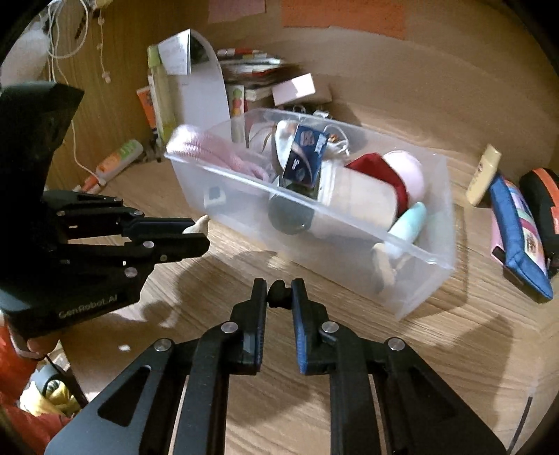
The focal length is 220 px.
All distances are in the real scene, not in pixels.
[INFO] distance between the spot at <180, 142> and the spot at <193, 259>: 4 inches
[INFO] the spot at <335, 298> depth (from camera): 6 inches
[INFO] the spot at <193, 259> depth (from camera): 8 inches
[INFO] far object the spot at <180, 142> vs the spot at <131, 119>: The spot at <131, 119>
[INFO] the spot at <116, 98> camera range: 11 inches
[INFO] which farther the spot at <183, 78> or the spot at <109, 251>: The spot at <183, 78>
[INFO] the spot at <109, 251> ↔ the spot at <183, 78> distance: 14 inches
